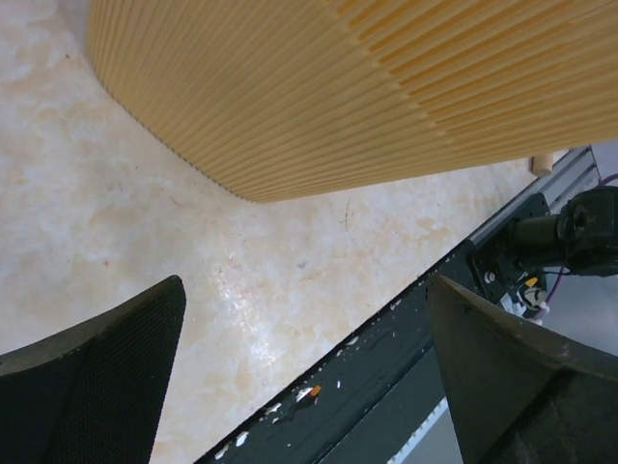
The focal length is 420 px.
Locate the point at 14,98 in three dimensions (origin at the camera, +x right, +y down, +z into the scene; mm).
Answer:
(-179, -81, 248)

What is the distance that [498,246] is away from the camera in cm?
50.5

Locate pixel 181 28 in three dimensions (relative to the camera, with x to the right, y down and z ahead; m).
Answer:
(-0.059, -0.094, 0.190)

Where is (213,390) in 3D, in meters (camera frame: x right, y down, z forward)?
(-0.069, 0.114, 0.300)

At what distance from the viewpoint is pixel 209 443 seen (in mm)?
294

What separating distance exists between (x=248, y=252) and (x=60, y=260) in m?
0.129

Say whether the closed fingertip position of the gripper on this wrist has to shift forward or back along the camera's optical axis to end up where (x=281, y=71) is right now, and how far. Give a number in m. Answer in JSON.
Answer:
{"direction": "forward", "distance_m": 0.030}

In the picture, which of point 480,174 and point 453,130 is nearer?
point 453,130

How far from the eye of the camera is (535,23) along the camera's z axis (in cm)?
12.1

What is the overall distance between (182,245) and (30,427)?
238 mm

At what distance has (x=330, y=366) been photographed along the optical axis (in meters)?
0.359

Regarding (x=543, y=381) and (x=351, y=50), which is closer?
(x=543, y=381)

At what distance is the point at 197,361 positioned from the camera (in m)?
0.296

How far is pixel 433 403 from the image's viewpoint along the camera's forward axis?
417 millimetres

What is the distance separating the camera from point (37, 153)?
0.252 m

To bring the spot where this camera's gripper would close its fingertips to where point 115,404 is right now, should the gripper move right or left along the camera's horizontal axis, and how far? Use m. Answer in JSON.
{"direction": "left", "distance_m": 0.043}

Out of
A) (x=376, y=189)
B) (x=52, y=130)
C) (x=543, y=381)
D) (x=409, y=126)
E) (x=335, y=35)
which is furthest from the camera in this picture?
(x=376, y=189)

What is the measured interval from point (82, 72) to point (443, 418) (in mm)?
440

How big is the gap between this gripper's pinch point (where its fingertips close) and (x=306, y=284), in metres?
0.207

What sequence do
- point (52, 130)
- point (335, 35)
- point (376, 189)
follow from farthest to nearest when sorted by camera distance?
point (376, 189) > point (52, 130) > point (335, 35)

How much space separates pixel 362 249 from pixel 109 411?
319 mm

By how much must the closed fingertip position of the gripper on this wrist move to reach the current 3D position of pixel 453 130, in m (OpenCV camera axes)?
(0.060, -0.060, 0.021)

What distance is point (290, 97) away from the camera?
0.191 m

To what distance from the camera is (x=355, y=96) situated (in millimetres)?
173

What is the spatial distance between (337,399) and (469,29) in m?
0.309

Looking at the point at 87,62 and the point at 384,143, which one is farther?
the point at 87,62

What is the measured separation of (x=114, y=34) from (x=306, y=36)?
13.3cm
